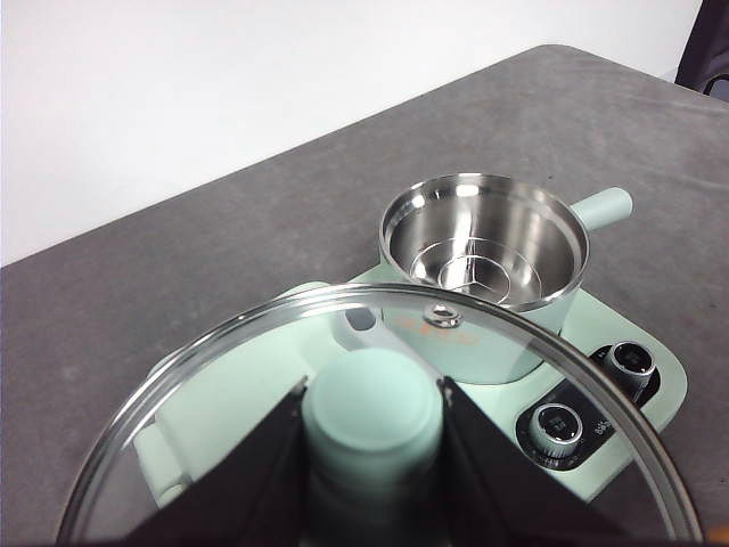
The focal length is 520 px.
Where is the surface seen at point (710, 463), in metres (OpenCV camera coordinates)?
(0.265, 0.149, 0.408)

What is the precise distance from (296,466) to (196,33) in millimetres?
609

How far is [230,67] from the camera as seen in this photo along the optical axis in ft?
2.083

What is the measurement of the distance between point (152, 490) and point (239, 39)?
51.3cm

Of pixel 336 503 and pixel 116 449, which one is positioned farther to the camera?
pixel 116 449

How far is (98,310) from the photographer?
537 mm

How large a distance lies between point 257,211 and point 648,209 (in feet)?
1.575

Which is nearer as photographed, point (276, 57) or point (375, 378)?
point (375, 378)

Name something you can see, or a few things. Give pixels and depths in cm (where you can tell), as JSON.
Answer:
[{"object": "pot", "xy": [484, 244], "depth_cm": 46.0}, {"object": "glass lid", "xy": [457, 331]}]

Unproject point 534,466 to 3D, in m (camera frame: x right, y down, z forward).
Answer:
(0.025, 0.030, 0.081)

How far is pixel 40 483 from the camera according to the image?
40.7 centimetres

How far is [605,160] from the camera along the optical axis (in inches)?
28.00

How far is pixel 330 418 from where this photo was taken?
0.104m

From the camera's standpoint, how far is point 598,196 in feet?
1.517

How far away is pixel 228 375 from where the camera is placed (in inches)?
7.07

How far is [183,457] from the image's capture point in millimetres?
333

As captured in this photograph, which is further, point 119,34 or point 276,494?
point 119,34

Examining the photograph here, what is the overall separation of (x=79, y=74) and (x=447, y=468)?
596 mm
